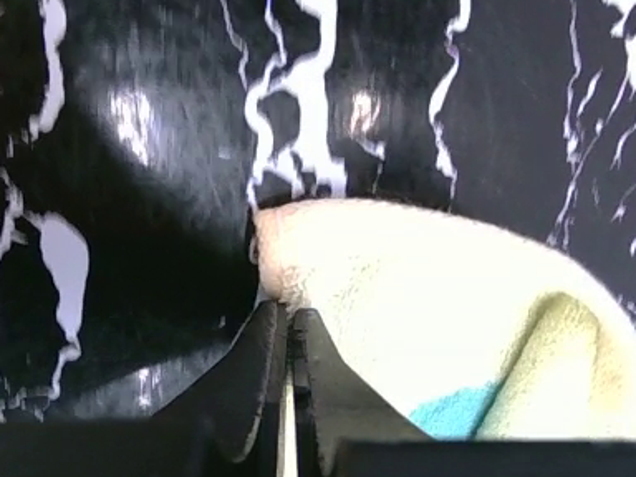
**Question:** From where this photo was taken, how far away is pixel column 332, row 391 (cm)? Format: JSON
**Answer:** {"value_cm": 9.2}

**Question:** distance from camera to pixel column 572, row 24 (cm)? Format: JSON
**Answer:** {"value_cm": 16.7}

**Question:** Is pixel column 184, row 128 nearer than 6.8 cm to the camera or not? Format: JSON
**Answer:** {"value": false}

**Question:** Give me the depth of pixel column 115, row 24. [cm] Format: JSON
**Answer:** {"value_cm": 11.7}

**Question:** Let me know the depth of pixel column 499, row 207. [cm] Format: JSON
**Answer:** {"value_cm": 17.6}

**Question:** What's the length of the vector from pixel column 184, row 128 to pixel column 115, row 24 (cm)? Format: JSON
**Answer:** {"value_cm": 2.3}

